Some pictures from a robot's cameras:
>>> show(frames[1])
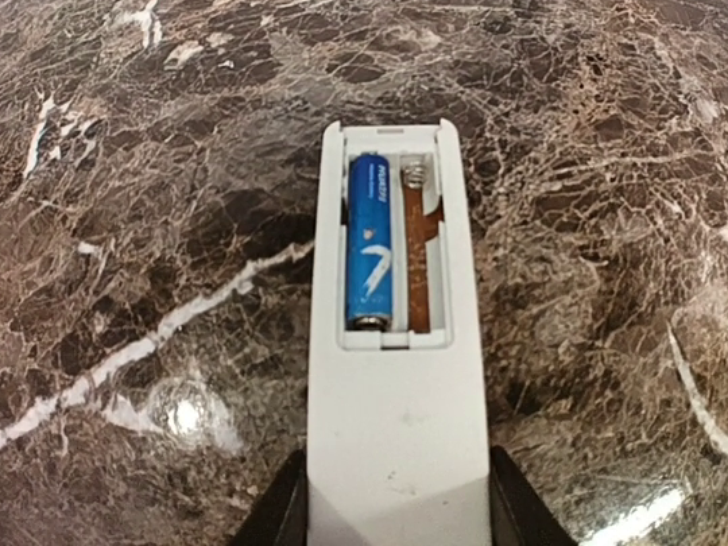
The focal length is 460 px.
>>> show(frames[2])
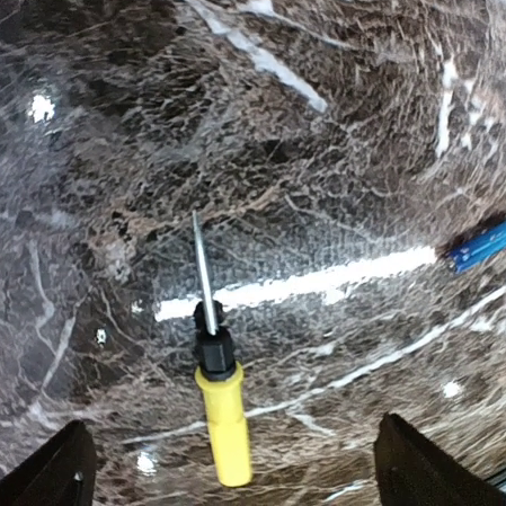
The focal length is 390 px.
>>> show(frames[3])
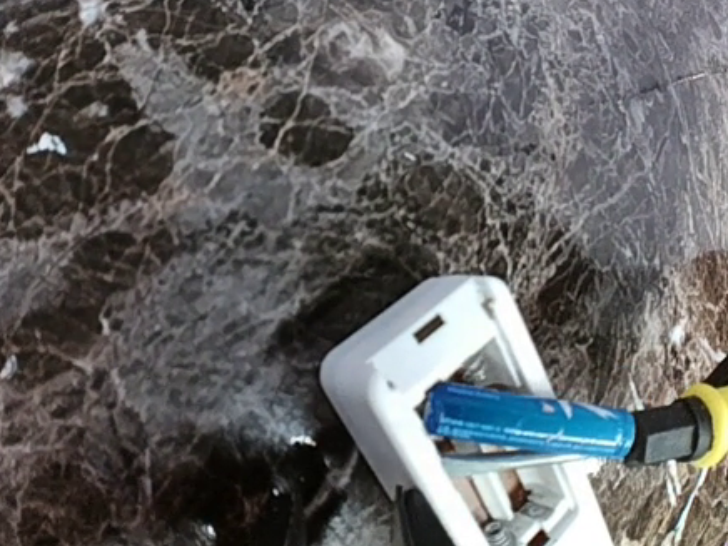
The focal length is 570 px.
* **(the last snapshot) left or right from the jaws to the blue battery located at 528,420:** Right
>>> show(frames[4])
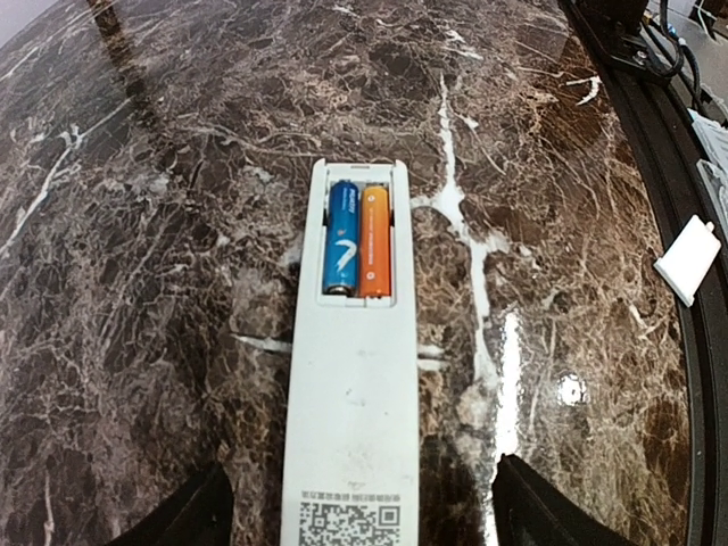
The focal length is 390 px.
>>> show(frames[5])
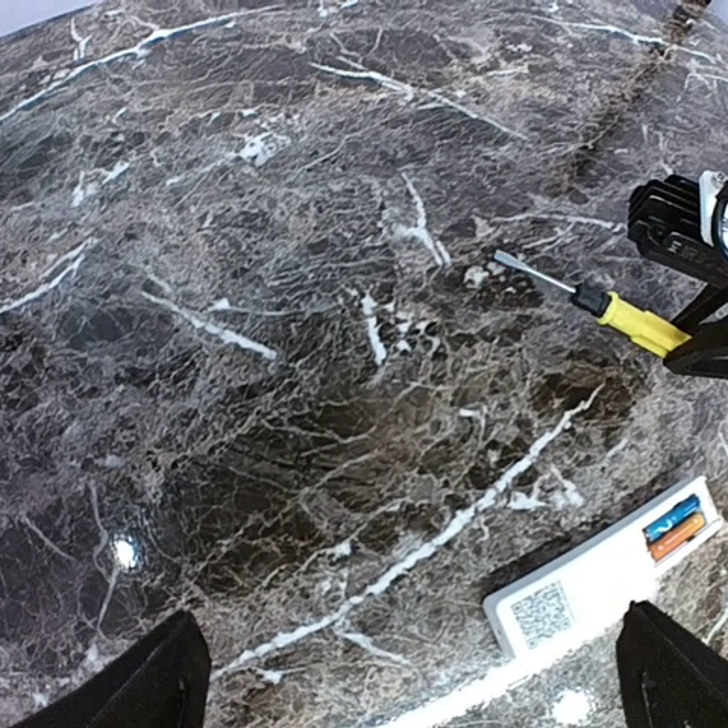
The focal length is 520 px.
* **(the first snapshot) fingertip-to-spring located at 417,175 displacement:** 0.4 centimeters to the right, 5.0 centimeters up, 5.1 centimeters forward
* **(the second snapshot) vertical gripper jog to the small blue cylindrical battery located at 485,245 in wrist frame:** 2.4 centimeters up
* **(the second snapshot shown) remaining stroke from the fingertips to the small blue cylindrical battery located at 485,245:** 7.0 centimeters
